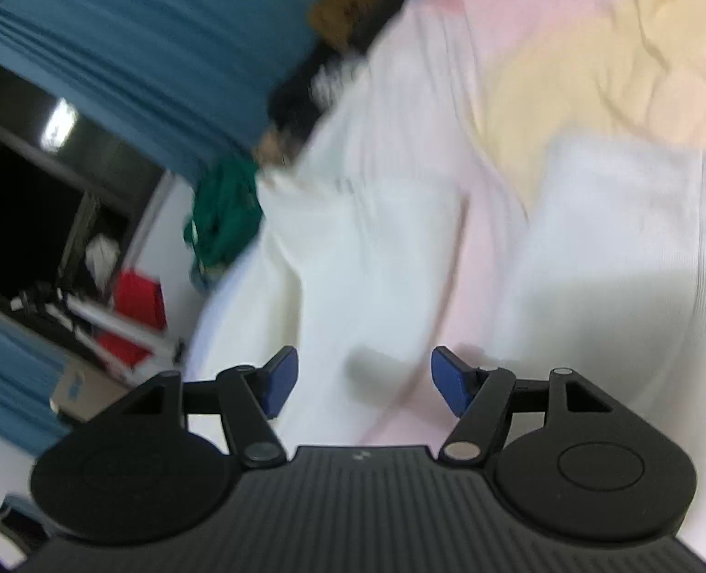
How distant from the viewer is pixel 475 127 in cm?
21.8

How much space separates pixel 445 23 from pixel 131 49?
4.617ft

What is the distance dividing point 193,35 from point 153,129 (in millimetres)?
460

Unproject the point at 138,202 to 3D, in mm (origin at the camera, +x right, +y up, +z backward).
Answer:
(-1032, 392, -1370)

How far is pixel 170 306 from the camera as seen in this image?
4.794 feet

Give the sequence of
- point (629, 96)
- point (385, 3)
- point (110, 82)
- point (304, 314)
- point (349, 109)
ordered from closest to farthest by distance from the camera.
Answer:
point (629, 96) < point (304, 314) < point (349, 109) < point (385, 3) < point (110, 82)

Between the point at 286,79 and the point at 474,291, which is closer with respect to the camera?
the point at 474,291

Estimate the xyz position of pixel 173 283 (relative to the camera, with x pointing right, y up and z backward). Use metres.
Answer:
(-0.842, 0.006, -1.447)

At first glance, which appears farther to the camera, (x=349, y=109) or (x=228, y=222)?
(x=228, y=222)

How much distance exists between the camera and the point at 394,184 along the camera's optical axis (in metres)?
0.242

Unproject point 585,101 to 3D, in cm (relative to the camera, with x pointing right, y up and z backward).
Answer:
(15.1, 12.0, -15.9)

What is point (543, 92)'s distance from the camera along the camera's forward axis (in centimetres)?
18.5

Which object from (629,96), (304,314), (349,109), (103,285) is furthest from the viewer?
(103,285)

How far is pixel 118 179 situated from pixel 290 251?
1526 mm

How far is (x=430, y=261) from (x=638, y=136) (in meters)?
0.150

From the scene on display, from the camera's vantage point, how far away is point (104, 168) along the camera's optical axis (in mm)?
1248

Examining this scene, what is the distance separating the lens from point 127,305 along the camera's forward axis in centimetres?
105.2

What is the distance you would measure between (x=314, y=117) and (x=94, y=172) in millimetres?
1178

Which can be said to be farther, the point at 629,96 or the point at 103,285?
the point at 103,285

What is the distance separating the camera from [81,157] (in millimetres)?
1172

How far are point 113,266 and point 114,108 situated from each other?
2.525ft

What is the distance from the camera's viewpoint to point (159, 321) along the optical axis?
1.149 metres

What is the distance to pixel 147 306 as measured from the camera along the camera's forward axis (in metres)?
1.094
